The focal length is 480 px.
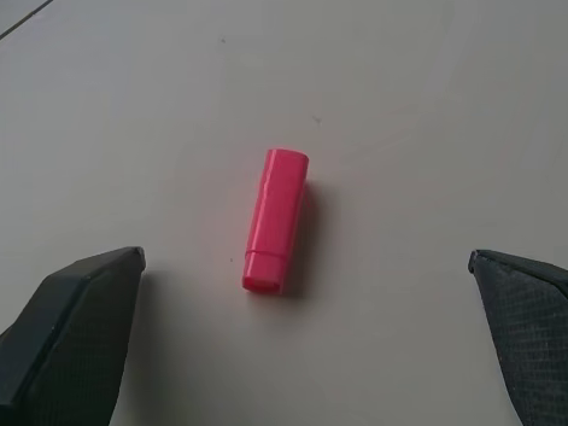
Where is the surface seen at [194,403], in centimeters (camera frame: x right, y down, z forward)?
(-1.7, 3.7, 9.0)

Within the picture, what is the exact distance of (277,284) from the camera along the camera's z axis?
95mm

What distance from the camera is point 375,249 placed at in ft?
0.359

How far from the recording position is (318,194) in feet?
0.375

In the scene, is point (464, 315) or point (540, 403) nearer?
point (540, 403)

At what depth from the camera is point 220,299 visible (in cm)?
10.1

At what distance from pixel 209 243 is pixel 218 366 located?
0.027 meters

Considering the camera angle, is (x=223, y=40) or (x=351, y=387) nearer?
(x=351, y=387)

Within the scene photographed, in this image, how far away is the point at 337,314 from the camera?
0.334 feet

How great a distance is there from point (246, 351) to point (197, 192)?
0.127 feet

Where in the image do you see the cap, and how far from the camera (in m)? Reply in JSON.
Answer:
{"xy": [274, 220], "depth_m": 0.100}

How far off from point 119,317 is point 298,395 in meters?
0.038

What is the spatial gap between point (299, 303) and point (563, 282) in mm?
49

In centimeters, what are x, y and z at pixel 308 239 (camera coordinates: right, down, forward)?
(0.5, 0.6, 10.9)

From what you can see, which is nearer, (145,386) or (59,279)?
(59,279)

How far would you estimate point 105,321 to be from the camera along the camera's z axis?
0.078 metres

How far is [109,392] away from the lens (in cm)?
7.7

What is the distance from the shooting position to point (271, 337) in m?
0.098
